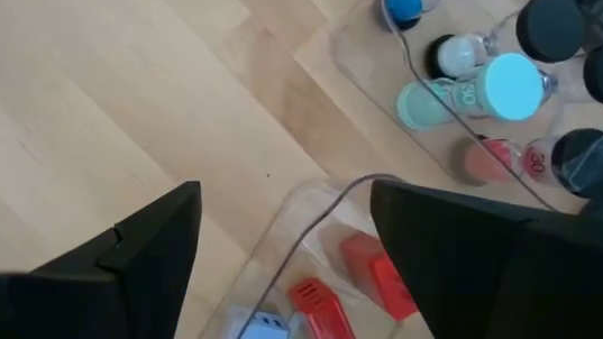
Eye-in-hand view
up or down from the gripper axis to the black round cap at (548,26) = up
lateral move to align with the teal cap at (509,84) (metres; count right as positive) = 0.151
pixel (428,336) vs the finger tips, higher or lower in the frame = lower
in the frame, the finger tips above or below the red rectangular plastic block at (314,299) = above
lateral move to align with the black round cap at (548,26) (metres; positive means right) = 0.181
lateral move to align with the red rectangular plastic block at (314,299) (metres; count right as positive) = 0.033
